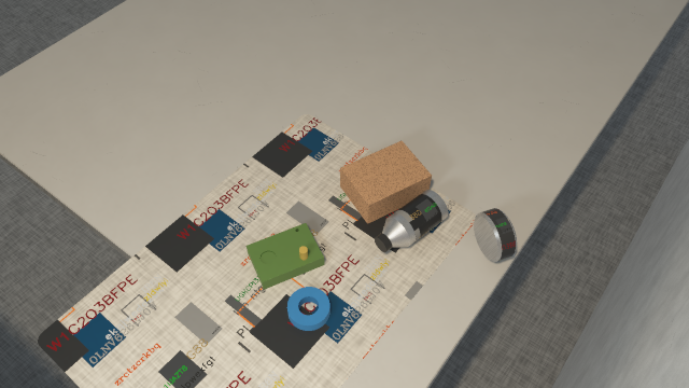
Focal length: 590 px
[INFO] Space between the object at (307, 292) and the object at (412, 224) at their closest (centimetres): 12.3 cm
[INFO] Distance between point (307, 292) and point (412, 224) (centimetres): 20.5 cm
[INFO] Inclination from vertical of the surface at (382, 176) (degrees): 90 deg
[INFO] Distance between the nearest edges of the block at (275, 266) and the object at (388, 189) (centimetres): 10.0 cm
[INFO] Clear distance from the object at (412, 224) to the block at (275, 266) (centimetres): 9.0 cm
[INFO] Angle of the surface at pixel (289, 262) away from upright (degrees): 90 deg
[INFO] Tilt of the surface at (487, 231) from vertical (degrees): 1 deg
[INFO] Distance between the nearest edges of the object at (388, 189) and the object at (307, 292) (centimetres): 16.0 cm
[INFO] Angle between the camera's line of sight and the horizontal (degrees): 53 deg
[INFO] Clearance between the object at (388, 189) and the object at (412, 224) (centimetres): 1.1 cm
